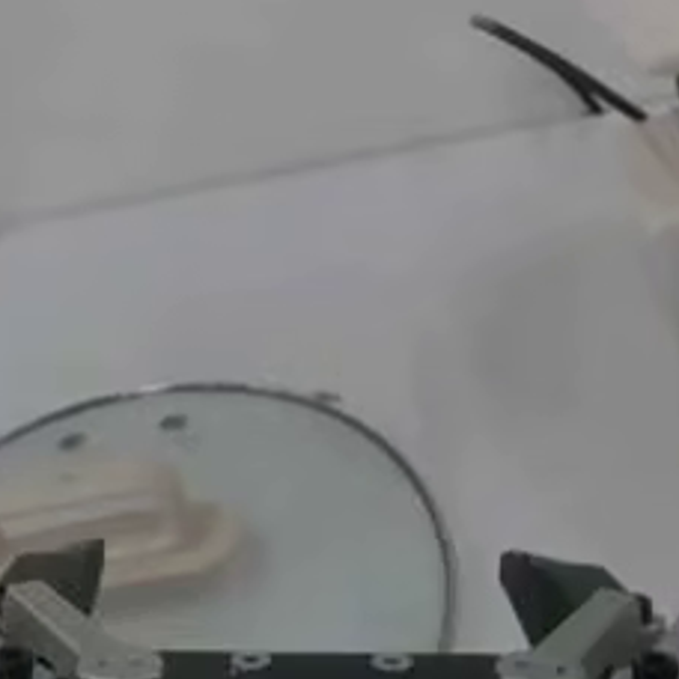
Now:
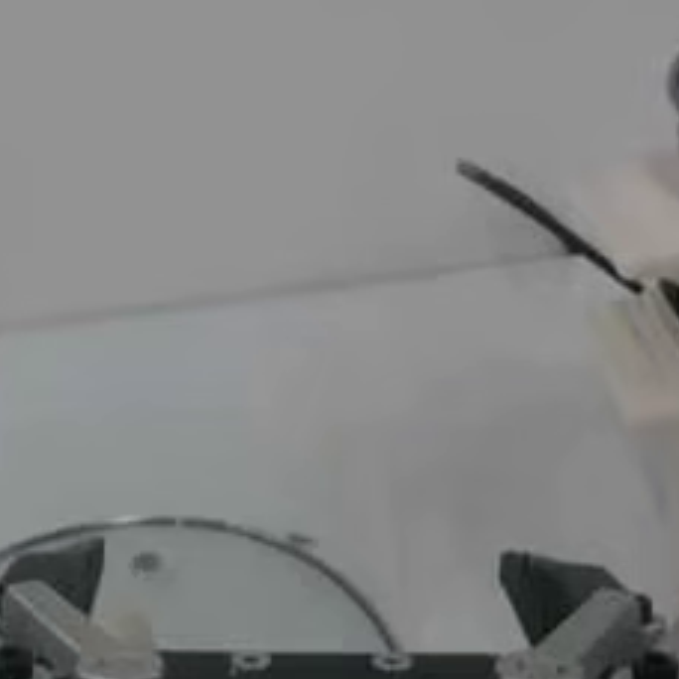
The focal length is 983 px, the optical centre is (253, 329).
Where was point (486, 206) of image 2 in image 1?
[507, 64]
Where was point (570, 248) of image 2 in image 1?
[596, 102]
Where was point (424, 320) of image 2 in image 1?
[444, 184]
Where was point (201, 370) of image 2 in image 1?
[220, 246]
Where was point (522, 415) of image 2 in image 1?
[546, 268]
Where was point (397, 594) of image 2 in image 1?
[424, 440]
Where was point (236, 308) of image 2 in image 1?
[253, 185]
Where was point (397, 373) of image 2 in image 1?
[418, 236]
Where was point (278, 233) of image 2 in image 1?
[292, 105]
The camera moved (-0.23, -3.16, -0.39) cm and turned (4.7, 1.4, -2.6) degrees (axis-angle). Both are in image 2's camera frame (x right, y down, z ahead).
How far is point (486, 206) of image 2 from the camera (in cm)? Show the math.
Match in image 1: (507, 64)
Lens distortion: small
With the camera's turn undone = (507, 64) rotated by (-4.7, -1.4, 2.6) degrees = (487, 161)
Disparity in y = 161 - 206 = -45 px
Pixels from centre = 161 - 329 = -168 px
Depth = (focal length · move down - pixels from centre · move ahead) / disparity = (983 · (-3.16) - (-168) · (-0.39)) / (-45) = (-3106.28 - 65.52) / (-45) = -3171.8 / (-45) = 70.5 cm
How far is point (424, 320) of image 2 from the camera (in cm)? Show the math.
Match in image 1: (444, 184)
Lens distortion: small
With the camera's turn undone = (444, 184) rotated by (-4.7, -1.4, 2.6) degrees = (422, 274)
Disparity in y = 274 - 320 = -46 px
Pixels from centre = 274 - 329 = -55 px
Depth = (focal length · move down - pixels from centre · move ahead) / disparity = (983 · (-3.16) - (-55) · (-0.39)) / (-46) = (-3106.28 - 21.45) / (-46) = -3127.73 / (-46) = 68.0 cm
